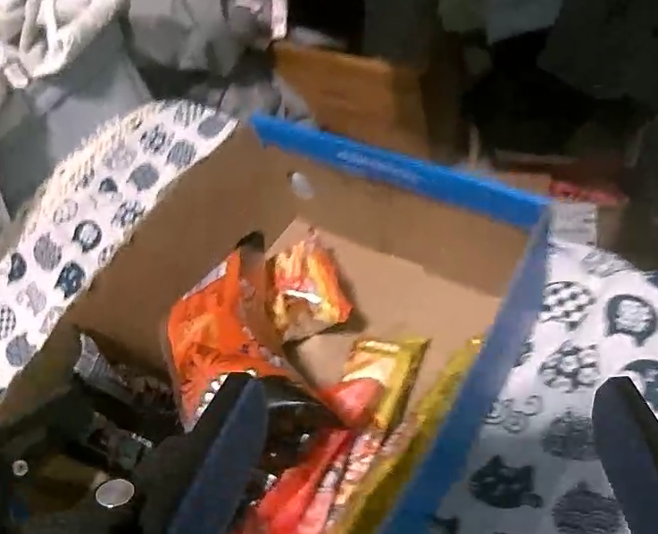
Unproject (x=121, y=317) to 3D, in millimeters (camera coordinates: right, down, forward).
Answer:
(-141, 34, 355)

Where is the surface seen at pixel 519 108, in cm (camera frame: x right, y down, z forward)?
(29.5, -25.1, 80.6)

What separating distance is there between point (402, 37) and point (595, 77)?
0.234 m

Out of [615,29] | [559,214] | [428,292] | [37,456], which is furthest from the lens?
[559,214]

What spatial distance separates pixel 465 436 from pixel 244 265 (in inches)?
6.52

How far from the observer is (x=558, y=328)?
34.3cm

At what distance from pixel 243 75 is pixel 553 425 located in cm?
82.8

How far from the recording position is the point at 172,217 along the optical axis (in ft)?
1.207

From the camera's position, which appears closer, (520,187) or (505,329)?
(505,329)

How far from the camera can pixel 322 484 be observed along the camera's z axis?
0.921ft

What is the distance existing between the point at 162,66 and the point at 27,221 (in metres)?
0.387

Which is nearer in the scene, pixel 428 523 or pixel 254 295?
pixel 428 523

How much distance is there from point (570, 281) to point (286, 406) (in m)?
0.220

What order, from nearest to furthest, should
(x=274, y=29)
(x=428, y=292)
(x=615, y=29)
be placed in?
(x=428, y=292) < (x=615, y=29) < (x=274, y=29)

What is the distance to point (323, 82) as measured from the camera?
0.955m

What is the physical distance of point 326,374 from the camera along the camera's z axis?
1.236ft

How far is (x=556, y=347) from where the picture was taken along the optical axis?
0.336 metres

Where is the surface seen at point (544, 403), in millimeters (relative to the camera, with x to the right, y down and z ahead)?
(132, 87, 318)

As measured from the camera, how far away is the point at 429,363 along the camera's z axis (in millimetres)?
359

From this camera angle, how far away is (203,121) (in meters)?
0.585

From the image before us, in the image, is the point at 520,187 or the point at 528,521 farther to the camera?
the point at 520,187

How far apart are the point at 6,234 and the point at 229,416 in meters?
0.557

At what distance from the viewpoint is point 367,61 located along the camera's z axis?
2.805 ft
